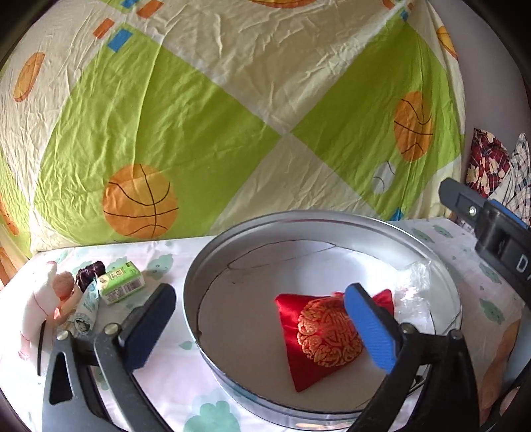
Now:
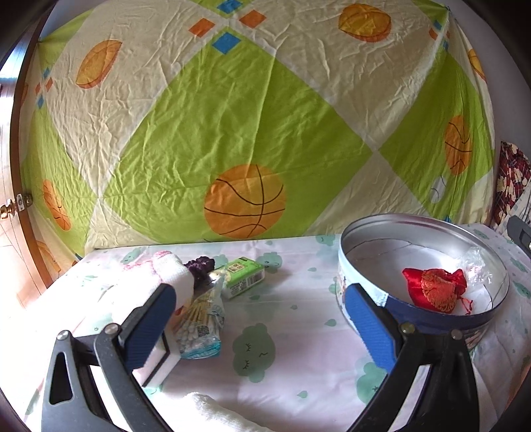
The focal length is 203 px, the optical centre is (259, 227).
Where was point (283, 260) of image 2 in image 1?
[174, 263]
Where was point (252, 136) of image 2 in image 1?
[133, 135]
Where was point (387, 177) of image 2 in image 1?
[307, 165]
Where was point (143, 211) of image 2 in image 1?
[61, 216]
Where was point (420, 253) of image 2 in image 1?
[343, 260]
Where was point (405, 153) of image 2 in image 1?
[333, 134]
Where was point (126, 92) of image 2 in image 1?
[43, 104]
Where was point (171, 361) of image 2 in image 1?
[46, 356]
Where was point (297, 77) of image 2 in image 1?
[183, 61]
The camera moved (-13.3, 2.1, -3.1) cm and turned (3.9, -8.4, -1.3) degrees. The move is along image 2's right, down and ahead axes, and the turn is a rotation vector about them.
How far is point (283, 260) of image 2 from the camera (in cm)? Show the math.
Match in image 1: (174, 263)
Lens distortion: too large to triangulate
Estimated depth ≈ 34.1 cm
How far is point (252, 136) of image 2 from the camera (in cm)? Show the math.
Match in image 1: (133, 135)
Lens distortion: too large to triangulate
Estimated depth ≈ 29.8 cm
